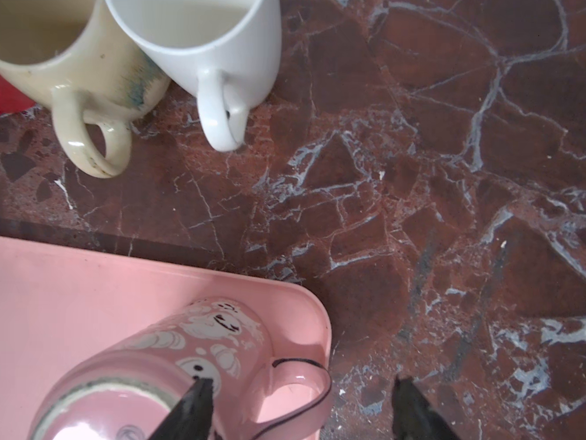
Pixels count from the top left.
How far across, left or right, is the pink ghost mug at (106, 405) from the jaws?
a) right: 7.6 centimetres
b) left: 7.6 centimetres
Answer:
b
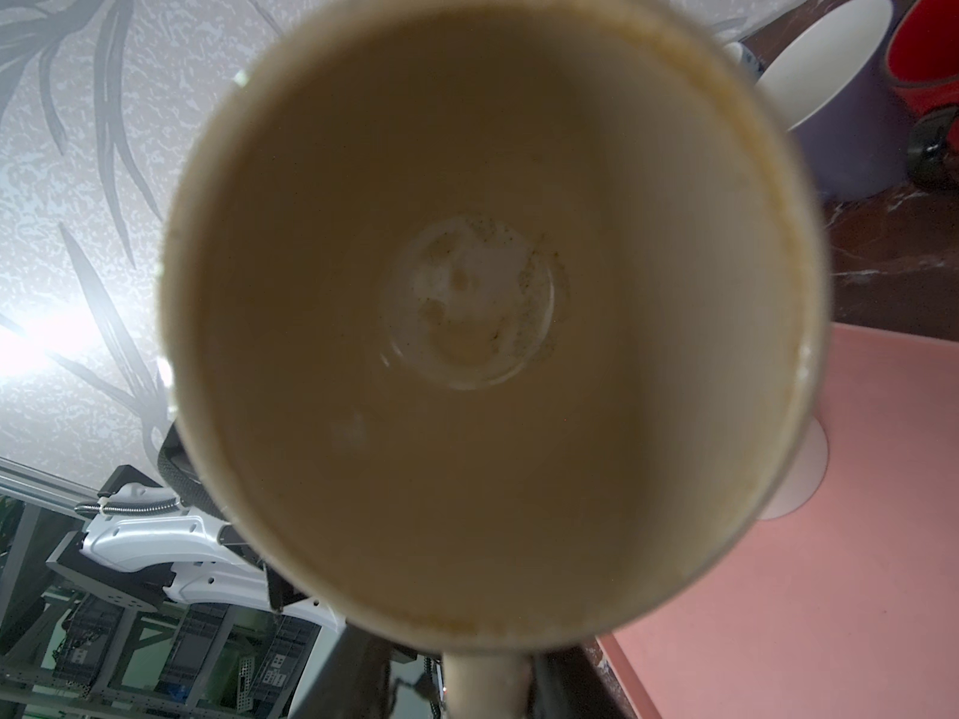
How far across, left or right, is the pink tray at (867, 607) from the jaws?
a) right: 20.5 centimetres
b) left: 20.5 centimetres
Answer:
a
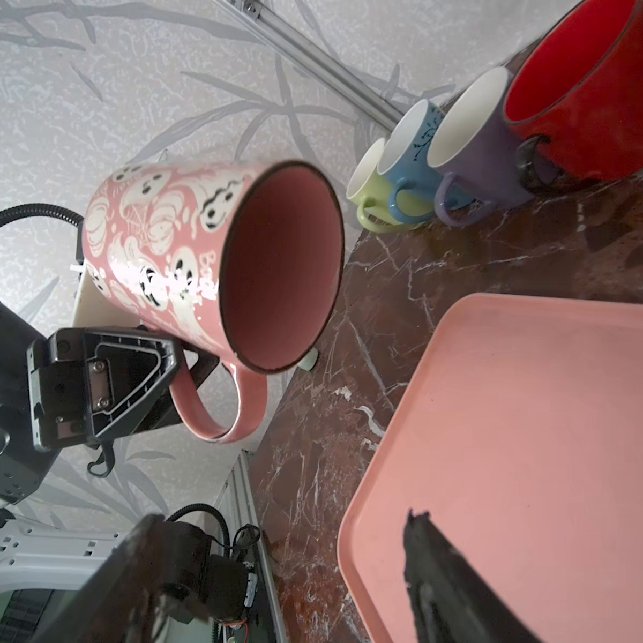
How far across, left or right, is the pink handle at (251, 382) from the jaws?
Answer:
left: 1.5 centimetres
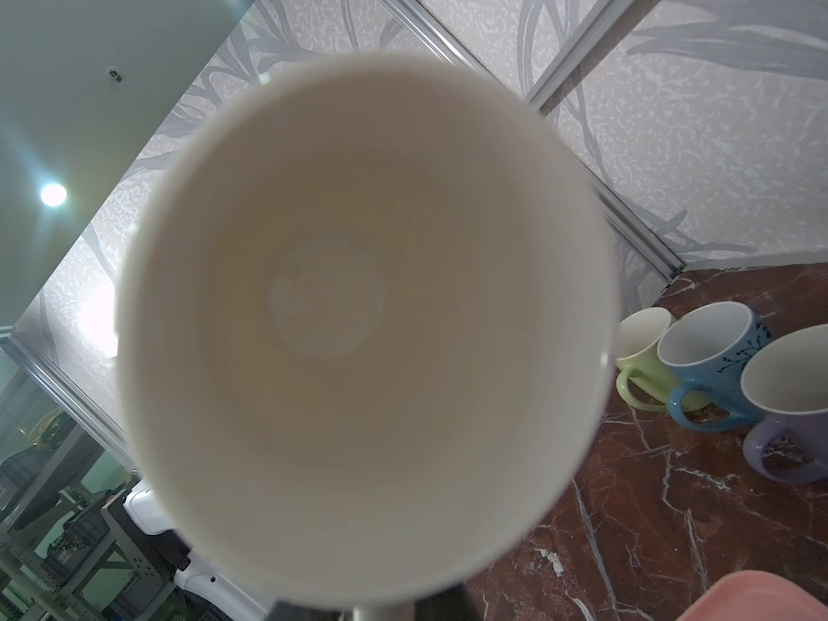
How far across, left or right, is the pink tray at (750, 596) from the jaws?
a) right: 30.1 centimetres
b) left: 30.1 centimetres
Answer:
a
